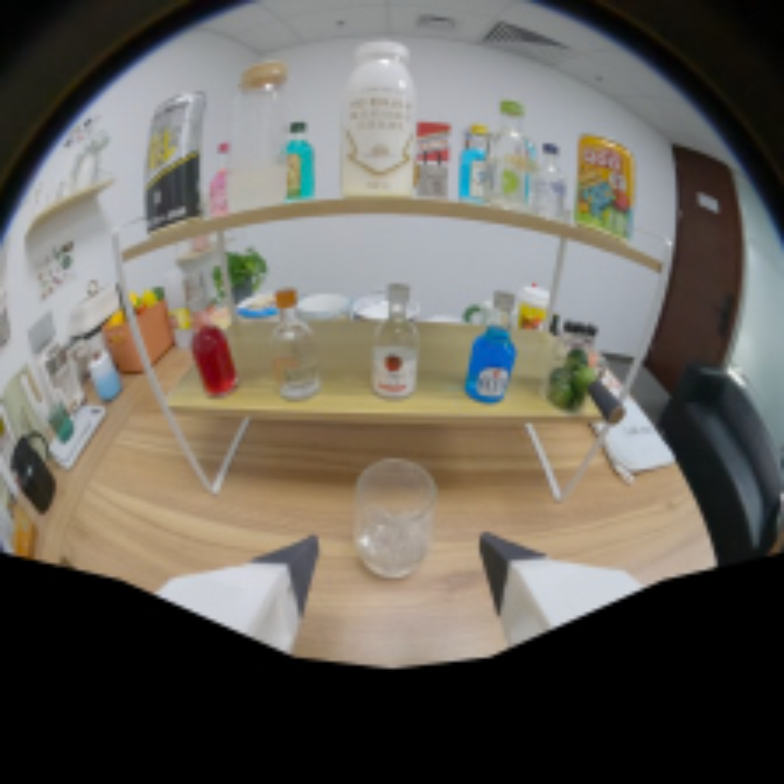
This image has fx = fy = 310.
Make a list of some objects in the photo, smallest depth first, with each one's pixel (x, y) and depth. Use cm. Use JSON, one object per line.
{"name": "clear glass bottle", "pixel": [509, 159], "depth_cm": 14.7}
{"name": "clear drinking glass", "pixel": [411, 533], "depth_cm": 21.3}
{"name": "clear glass bottle", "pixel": [547, 187], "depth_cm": 23.4}
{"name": "blue liquid bottle", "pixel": [302, 159], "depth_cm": 23.5}
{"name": "red liquid bottle", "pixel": [211, 351], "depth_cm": 24.0}
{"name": "clear glass bottle", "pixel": [397, 344], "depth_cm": 24.0}
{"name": "blue liquid bottle", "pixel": [491, 362], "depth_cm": 24.6}
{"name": "jar with green limes", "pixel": [572, 376], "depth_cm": 24.8}
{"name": "clear glass bottle", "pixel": [295, 369], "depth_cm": 24.9}
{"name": "two-tier wooden shelf", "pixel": [344, 348], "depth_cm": 35.0}

